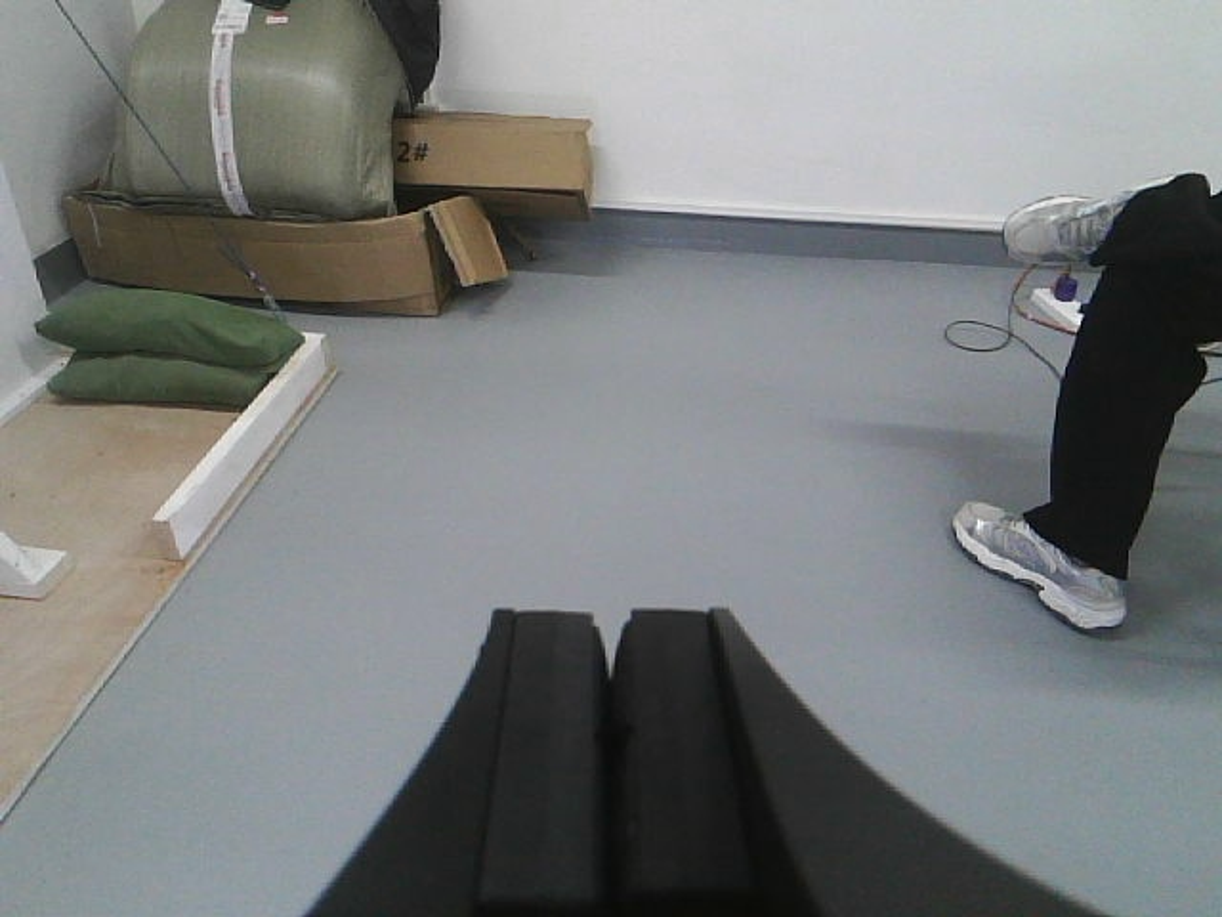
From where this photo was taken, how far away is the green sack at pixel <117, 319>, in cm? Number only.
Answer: 186.4
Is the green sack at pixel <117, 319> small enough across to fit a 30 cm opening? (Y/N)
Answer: Y.
